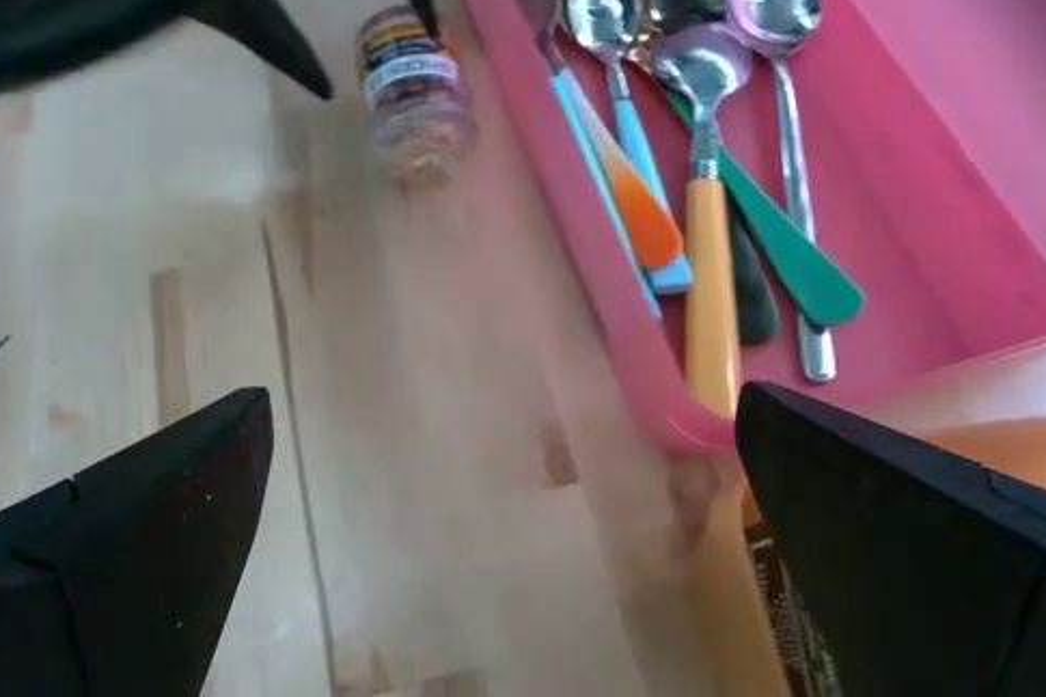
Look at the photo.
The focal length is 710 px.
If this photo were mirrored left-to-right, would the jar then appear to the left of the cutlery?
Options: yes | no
no
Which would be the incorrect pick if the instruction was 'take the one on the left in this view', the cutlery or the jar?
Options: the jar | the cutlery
the cutlery
